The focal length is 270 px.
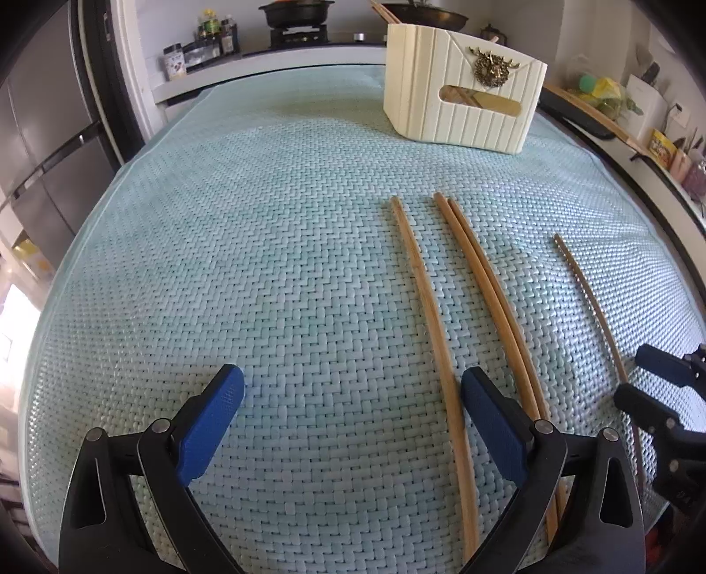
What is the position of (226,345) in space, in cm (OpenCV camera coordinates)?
(-6.0, 2.6, 12.0)

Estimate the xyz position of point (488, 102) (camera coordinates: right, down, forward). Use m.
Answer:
(0.135, -0.186, 0.194)

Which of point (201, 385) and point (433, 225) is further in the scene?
point (433, 225)

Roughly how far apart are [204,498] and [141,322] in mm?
104

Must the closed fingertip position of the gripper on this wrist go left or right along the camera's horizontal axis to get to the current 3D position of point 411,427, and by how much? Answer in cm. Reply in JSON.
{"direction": "right", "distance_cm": 2.5}

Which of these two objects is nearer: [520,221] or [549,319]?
[549,319]

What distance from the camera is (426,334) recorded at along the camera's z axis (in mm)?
125

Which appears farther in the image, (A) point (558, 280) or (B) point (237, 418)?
(A) point (558, 280)

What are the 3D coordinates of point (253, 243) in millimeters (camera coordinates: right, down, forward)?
(-59, -30, 158)

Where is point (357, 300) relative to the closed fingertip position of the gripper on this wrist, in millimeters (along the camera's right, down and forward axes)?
(4, -31, 5)

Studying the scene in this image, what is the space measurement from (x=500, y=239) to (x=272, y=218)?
0.153 metres

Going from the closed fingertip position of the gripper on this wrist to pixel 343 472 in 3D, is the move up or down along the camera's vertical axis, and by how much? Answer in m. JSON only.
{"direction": "down", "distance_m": 0.036}

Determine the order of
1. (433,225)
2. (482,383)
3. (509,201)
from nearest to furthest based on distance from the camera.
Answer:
1. (482,383)
2. (433,225)
3. (509,201)

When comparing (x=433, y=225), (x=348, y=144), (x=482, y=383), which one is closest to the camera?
(x=482, y=383)

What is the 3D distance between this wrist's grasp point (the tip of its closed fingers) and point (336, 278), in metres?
0.045

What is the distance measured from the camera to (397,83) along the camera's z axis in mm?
219

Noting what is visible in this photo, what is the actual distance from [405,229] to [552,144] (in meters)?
0.364

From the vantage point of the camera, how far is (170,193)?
0.649 ft

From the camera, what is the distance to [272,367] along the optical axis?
0.115 metres

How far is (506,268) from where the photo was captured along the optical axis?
14.5cm

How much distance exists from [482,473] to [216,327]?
142mm

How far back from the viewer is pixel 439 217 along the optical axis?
0.564 ft

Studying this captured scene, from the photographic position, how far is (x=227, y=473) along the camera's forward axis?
8.6 cm

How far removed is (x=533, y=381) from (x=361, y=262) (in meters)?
0.111

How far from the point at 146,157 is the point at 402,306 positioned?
373 mm

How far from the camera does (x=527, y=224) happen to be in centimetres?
17.6

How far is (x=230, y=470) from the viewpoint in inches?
3.45
